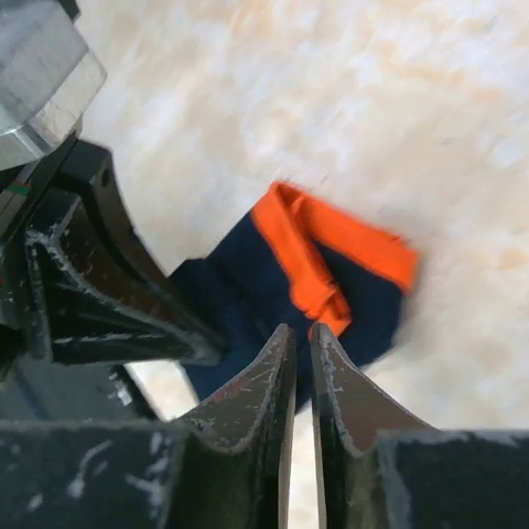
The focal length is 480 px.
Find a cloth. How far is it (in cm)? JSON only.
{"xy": [304, 267], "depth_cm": 23.5}
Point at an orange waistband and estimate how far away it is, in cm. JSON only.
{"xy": [294, 219], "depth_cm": 24.8}
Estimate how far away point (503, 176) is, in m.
0.243
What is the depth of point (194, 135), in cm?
30.8
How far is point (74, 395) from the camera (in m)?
0.307
